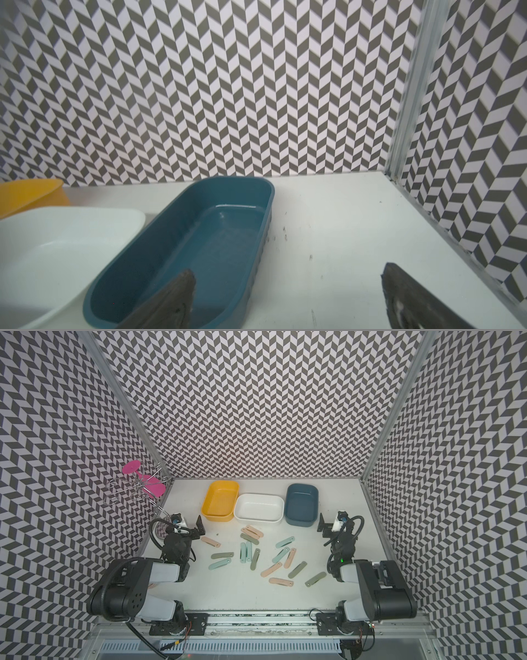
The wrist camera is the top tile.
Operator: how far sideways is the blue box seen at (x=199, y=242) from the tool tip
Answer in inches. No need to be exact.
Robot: 5 inches to the left
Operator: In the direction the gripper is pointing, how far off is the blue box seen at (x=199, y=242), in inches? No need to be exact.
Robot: around 6 inches
